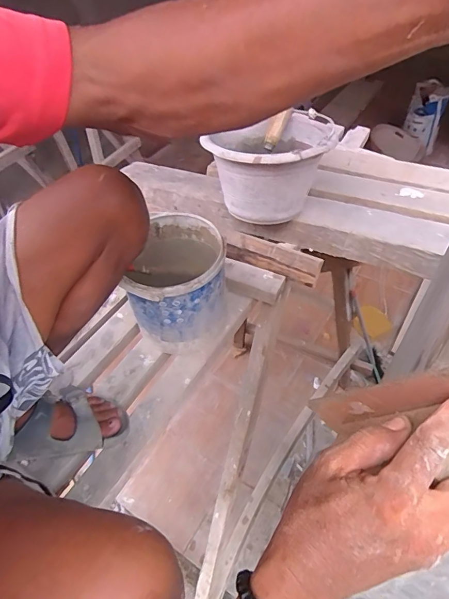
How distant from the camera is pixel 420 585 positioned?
57.3 cm

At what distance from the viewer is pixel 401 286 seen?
2.32m

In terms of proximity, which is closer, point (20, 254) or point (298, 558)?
point (298, 558)

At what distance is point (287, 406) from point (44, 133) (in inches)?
72.29

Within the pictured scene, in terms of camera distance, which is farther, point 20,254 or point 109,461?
point 109,461

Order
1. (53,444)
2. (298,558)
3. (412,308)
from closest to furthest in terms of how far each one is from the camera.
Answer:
(298,558), (53,444), (412,308)

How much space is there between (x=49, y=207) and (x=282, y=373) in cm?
174.0

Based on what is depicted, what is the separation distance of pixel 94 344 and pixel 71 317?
25.1 cm

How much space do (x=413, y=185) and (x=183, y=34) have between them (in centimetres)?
77.6

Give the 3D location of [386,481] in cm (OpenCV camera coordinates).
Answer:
(9.0, 10.1, 22.2)

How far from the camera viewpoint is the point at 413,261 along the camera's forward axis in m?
0.74

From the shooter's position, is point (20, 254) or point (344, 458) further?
point (20, 254)

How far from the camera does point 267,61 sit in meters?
0.22

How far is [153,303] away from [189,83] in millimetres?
415

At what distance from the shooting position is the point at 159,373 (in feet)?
2.33

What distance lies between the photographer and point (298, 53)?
0.21m

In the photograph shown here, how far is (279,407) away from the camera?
6.371ft

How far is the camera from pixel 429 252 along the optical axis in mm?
717

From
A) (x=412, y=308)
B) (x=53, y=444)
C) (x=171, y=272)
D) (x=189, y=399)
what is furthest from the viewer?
(x=412, y=308)

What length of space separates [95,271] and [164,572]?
33.4 cm

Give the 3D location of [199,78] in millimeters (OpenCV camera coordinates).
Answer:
(-15, -133, 241)

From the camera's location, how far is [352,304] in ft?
4.92

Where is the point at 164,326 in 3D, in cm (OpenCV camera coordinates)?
(-10.0, 4.5, 66.5)
